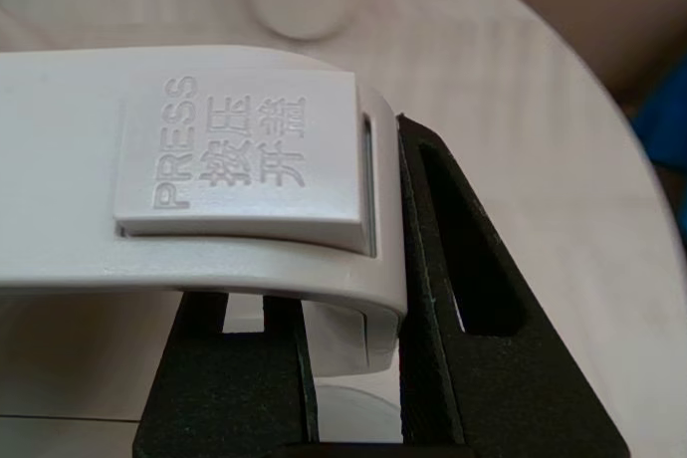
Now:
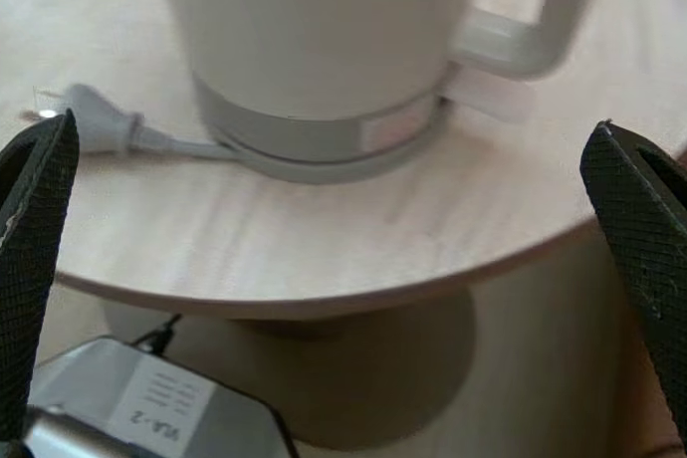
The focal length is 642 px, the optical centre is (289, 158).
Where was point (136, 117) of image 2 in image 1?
out of view
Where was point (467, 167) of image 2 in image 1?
out of view
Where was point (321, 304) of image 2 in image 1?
out of view
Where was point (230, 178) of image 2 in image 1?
out of view
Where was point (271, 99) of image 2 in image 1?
out of view
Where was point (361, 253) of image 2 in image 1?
out of view
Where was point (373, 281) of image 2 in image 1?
out of view
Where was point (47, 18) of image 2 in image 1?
out of view
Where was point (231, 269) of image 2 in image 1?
out of view
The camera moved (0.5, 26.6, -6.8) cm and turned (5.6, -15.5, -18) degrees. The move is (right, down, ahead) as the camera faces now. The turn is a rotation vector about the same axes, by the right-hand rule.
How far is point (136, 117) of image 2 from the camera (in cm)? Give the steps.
Match in image 1: out of view, so can't triangulate
Depth ≈ 32.0 cm
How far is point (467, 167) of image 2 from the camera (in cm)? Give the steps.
Match in image 1: out of view, so can't triangulate
Depth ≈ 30.4 cm
